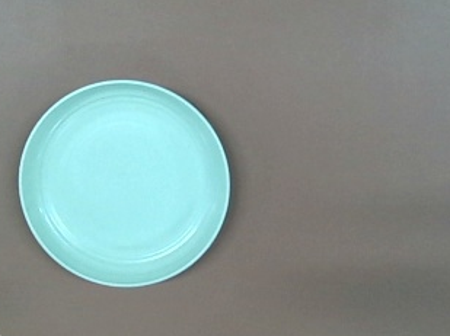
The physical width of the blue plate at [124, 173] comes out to 7.8in.
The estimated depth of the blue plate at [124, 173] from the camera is 21.6in.
